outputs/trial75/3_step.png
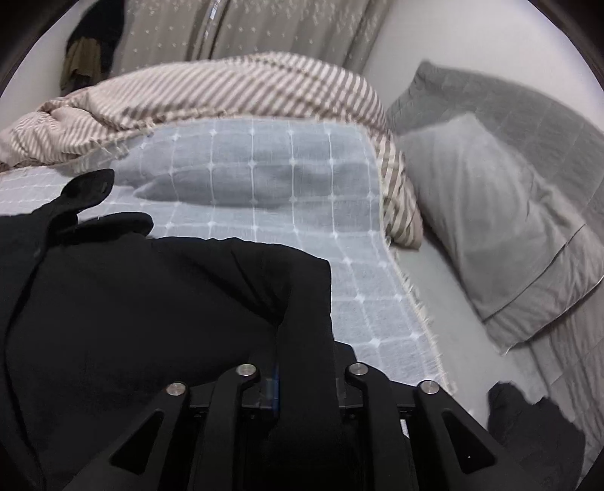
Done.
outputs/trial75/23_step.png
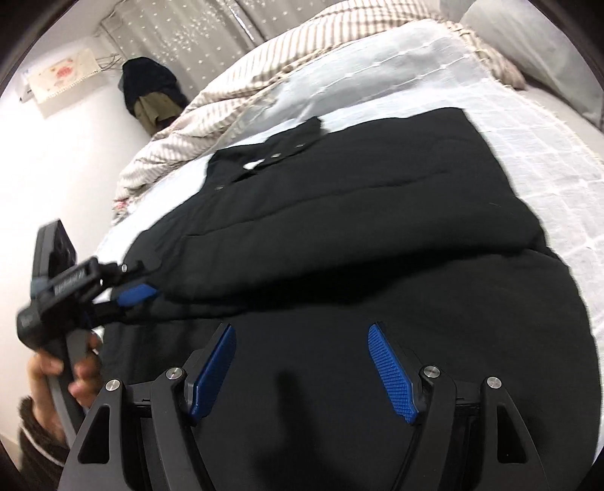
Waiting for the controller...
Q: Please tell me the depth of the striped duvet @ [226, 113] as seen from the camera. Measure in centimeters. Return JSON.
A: {"result_cm": 53.1}
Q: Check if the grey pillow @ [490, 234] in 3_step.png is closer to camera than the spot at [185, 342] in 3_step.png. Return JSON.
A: {"result": false}
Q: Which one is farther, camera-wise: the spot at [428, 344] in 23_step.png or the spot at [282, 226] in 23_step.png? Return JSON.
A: {"result": "spot at [282, 226] in 23_step.png"}
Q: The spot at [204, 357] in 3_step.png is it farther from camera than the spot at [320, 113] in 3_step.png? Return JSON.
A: {"result": false}
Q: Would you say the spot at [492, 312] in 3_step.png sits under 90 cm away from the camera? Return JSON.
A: {"result": true}
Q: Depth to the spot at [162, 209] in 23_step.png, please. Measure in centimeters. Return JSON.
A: {"result_cm": 54.2}
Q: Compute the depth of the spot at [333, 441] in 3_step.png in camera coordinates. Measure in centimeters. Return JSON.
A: {"result_cm": 5.9}
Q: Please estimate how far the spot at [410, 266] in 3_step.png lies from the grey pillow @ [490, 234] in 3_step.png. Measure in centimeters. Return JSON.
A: {"result_cm": 19.3}
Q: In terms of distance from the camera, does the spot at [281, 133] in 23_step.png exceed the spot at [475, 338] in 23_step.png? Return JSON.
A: {"result": true}
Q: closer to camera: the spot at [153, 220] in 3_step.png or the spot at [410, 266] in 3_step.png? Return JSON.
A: {"result": "spot at [153, 220] in 3_step.png"}
